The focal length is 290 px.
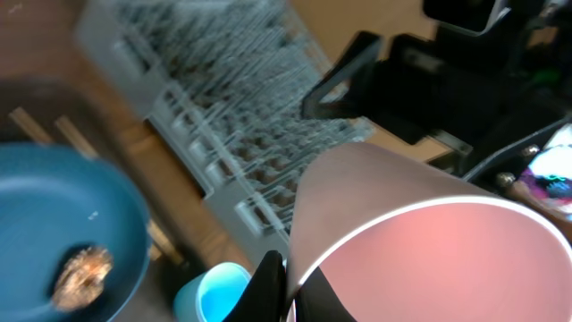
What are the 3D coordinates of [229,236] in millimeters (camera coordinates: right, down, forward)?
(-95, 121, 467)

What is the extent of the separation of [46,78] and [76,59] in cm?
5.6

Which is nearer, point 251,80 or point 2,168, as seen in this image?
point 2,168

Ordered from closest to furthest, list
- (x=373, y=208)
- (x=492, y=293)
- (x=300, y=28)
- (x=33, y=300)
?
(x=373, y=208), (x=492, y=293), (x=33, y=300), (x=300, y=28)

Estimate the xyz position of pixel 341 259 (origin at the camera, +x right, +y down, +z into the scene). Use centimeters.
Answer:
(2.3, 4.2, 12.5)

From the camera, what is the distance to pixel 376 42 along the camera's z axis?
19.8 centimetres

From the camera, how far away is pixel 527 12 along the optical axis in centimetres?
15.7

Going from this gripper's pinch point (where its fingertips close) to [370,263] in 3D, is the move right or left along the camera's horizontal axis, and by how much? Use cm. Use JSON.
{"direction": "right", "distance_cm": 3.6}

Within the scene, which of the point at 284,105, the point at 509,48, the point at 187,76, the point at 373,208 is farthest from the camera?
the point at 284,105

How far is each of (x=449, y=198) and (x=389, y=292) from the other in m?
0.070

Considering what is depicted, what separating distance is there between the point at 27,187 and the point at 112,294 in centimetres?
14.7

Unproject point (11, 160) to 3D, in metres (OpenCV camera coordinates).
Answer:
(-0.276, -0.001, 0.286)

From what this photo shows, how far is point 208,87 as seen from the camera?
55.4cm

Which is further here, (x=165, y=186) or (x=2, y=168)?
(x=165, y=186)

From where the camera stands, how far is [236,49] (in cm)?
64.7

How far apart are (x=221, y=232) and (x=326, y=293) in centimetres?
42.3

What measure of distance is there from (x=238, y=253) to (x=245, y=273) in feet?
0.351

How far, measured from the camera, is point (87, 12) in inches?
15.58

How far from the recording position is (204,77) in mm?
556

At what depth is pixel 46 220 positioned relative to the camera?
31.1 cm

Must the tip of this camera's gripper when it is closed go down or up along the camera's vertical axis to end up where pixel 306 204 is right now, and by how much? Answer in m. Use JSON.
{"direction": "up", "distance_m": 0.019}

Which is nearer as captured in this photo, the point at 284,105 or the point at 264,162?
the point at 264,162

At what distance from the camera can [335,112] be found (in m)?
0.212

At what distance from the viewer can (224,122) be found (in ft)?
1.786

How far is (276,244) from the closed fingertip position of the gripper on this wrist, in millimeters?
349

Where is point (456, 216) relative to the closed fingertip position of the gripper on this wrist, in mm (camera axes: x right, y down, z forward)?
(63, -14, 11)

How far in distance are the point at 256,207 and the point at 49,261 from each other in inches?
9.47
